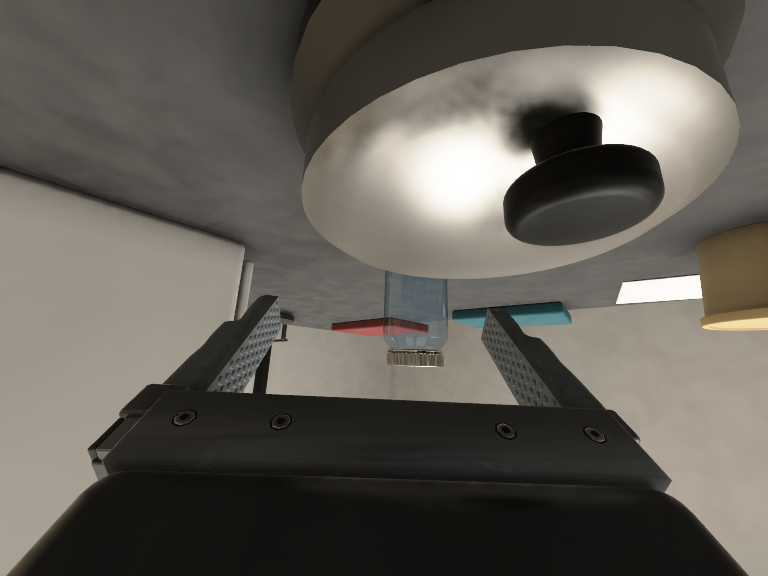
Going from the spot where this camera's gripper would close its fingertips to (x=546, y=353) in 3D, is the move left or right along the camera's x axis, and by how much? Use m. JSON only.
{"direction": "right", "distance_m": 0.067}

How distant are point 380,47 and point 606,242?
14.4 centimetres

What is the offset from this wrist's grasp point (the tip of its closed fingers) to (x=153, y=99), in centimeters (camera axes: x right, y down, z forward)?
(-12.9, -12.2, 0.5)

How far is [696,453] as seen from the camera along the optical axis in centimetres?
297.2

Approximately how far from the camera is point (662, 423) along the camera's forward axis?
3.173 m

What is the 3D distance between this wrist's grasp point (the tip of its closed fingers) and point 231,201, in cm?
20.1

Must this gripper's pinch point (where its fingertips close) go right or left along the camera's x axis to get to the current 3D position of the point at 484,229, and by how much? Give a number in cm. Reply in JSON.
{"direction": "right", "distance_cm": 5.0}

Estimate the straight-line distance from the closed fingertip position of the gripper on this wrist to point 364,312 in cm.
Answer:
66.7

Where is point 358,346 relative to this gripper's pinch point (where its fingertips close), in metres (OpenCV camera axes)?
(-0.444, 1.004, 5.059)

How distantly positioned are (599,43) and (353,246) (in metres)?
0.128

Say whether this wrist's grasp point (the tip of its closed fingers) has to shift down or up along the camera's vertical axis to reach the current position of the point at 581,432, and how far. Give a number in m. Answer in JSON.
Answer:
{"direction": "down", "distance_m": 0.017}

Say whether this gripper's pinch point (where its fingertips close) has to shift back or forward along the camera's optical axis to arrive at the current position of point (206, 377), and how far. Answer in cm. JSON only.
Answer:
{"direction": "back", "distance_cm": 6.7}

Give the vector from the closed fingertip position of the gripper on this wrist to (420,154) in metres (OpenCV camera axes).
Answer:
(0.012, -0.060, -0.066)

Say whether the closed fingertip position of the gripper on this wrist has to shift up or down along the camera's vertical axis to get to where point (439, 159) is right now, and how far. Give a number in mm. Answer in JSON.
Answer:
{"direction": "up", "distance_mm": 59}

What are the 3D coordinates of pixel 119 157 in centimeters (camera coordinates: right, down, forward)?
(-19.3, -9.5, 21.8)

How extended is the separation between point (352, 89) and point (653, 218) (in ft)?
0.450

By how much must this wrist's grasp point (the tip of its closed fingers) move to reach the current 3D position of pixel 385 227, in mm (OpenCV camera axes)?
(1, -46, -14)

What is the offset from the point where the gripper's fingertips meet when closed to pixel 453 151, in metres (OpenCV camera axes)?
(0.022, -0.060, -0.068)

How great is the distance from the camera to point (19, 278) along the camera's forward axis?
0.742ft

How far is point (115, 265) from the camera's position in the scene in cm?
26.8
